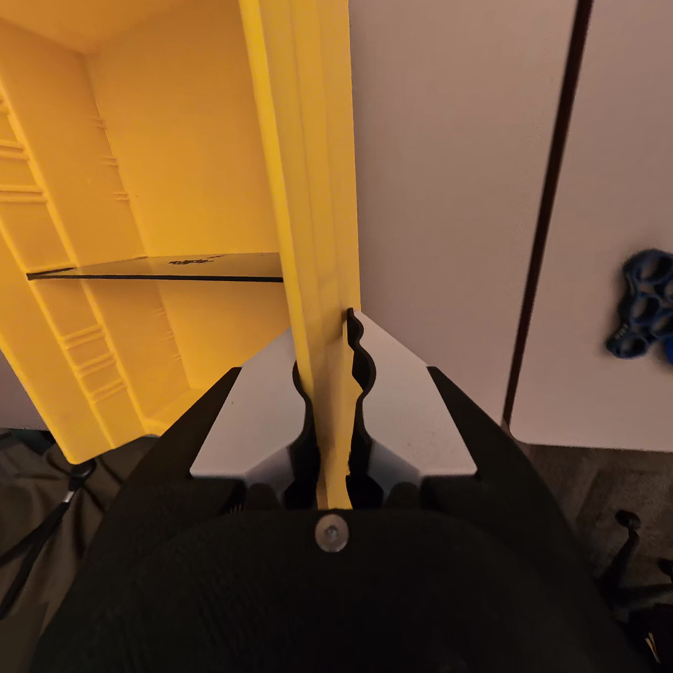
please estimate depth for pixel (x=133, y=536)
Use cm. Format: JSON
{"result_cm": 5.3}

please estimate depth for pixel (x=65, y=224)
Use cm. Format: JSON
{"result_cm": 17.8}

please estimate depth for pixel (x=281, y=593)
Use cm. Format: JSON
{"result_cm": 4.3}

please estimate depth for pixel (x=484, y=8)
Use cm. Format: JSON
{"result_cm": 14.7}

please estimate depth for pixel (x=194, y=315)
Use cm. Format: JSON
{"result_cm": 21.2}

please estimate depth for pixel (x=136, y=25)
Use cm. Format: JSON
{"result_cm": 15.0}

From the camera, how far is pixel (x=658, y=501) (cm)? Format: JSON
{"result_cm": 112.4}

